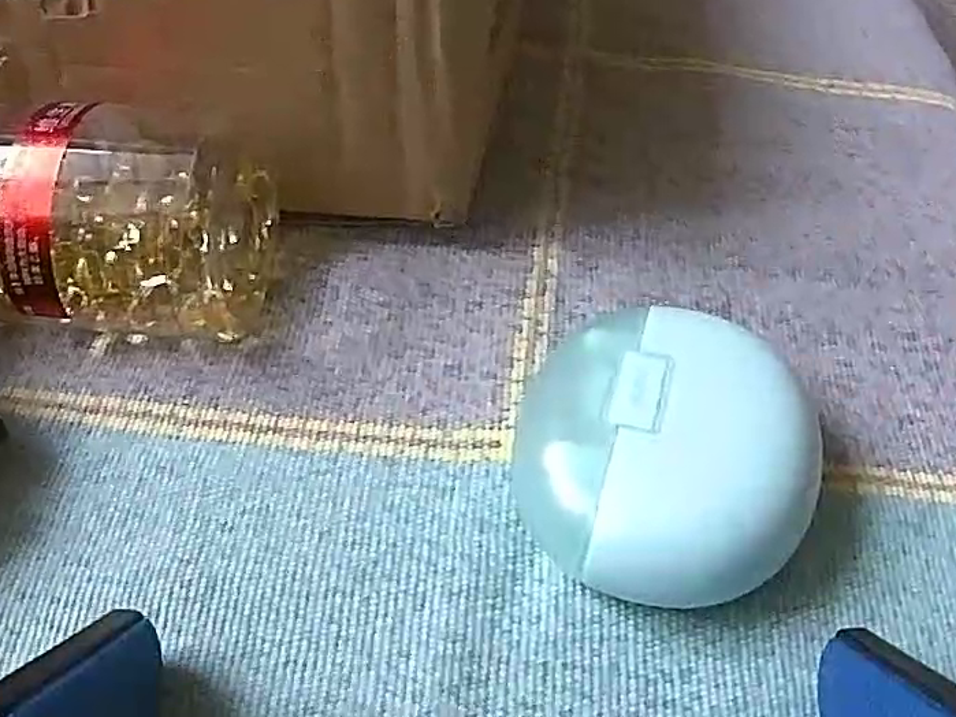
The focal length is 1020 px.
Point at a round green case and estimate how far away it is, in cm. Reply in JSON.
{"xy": [666, 471], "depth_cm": 15.3}
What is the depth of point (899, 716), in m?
0.108
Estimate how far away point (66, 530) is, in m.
0.166
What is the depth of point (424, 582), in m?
0.163
